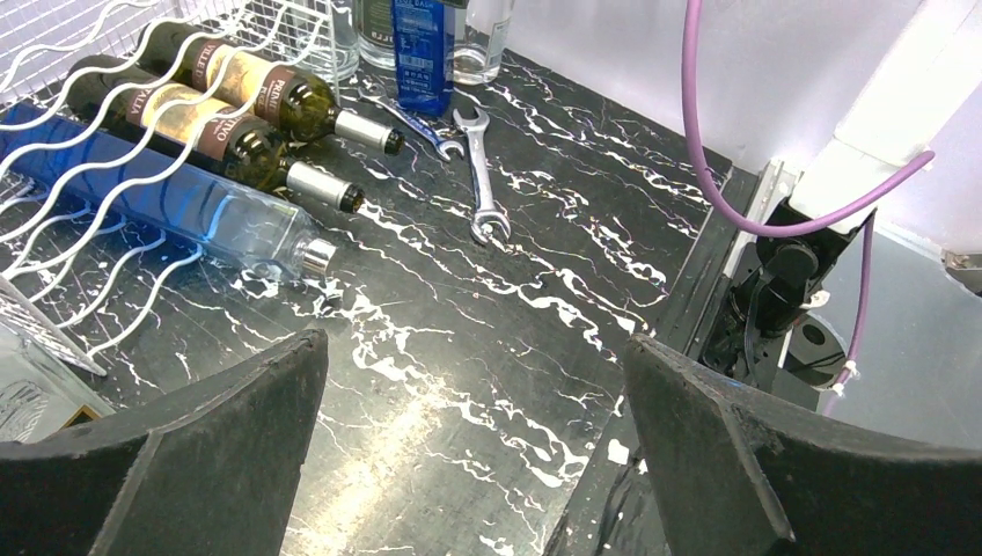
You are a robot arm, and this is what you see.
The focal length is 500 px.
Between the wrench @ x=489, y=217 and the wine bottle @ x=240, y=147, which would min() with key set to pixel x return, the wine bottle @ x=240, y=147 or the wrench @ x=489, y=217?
the wine bottle
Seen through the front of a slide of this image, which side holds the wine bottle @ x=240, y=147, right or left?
left
